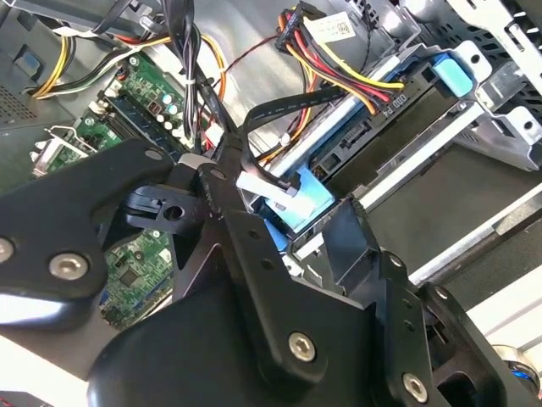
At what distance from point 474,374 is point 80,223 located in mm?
107

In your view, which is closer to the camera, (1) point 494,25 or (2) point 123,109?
(1) point 494,25

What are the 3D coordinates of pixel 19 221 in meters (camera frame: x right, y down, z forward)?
(-0.047, 0.004, 0.063)

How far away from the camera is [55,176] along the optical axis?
0.256 ft

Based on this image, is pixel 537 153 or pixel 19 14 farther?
pixel 19 14

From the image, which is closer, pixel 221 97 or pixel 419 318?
pixel 419 318

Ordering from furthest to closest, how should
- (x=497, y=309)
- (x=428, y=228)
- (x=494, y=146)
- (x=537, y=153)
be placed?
(x=497, y=309) → (x=428, y=228) → (x=494, y=146) → (x=537, y=153)

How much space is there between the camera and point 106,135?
1.016ft

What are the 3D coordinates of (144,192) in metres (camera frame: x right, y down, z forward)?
(-0.037, -0.003, 0.098)

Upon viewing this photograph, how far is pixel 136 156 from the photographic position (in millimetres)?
99

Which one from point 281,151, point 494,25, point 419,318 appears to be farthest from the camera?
point 281,151

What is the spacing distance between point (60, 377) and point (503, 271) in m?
0.160

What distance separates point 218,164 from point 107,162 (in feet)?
0.131

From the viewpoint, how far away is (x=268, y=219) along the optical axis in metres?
0.167

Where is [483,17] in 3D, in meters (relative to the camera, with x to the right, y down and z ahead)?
(0.076, -0.065, 0.118)

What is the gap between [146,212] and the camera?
103 mm

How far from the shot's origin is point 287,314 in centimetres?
6.8

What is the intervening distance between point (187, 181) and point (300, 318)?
0.202 feet

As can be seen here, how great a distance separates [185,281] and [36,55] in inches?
12.55

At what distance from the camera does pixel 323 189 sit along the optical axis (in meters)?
0.157

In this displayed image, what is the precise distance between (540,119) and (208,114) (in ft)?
0.640

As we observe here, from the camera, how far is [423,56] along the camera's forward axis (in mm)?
147

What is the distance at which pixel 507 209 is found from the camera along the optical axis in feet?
0.457
